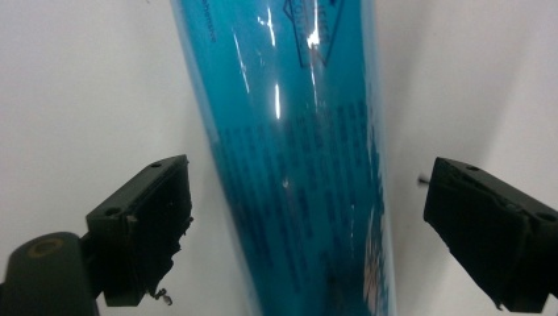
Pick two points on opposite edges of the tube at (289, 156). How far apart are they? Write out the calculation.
Real size ≈ 4.4 cm
Opposite edges: (216, 165), (377, 146)
Size in the image = √((377 - 216)² + (165 - 146)²) = 162 px
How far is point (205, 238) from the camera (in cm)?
14.0
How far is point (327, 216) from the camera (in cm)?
7.6
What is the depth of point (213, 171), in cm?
13.1
